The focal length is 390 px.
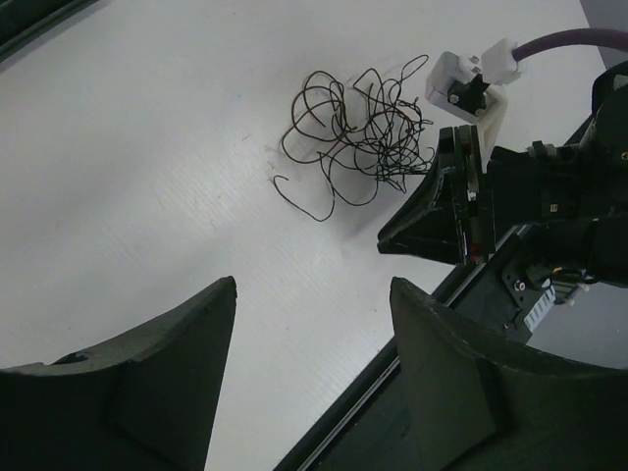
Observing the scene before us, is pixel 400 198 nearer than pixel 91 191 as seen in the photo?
No

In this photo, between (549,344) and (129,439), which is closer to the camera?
(129,439)

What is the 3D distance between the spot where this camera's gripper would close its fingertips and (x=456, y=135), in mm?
195

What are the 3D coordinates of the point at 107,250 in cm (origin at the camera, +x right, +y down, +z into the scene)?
(-17.0, 0.7, 31.1)

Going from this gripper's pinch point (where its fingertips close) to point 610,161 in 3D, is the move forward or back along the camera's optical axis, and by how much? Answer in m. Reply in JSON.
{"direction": "forward", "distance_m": 0.057}

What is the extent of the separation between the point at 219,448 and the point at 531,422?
37.1 cm

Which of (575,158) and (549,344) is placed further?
(549,344)

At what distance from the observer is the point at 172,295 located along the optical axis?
1.096 feet

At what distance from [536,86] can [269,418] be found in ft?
1.71

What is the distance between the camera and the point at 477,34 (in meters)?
0.46

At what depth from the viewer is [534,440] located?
0.187ft

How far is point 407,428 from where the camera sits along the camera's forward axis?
44.8 centimetres

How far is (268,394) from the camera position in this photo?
0.38m

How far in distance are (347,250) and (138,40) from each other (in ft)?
0.87

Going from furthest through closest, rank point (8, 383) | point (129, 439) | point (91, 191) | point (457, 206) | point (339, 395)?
point (339, 395), point (91, 191), point (457, 206), point (129, 439), point (8, 383)

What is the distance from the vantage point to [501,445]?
6.5cm

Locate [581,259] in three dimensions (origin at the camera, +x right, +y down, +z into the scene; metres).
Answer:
(0.322, 0.022, 0.463)

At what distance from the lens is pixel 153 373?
3.00 inches

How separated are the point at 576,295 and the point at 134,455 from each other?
0.64 meters

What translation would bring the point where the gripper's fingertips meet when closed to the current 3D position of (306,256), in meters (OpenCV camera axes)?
(-0.008, -0.002, 0.235)

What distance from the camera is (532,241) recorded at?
0.51 m

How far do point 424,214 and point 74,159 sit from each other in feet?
0.92

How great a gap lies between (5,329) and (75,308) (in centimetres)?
4.7

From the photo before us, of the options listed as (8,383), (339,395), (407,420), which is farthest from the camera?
(407,420)

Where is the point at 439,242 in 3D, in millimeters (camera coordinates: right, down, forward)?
(104, 1, 327)

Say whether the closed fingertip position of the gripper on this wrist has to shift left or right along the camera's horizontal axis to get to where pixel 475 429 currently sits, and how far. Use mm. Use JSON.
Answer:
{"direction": "right", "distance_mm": 31}

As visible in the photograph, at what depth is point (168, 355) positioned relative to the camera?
0.08 meters
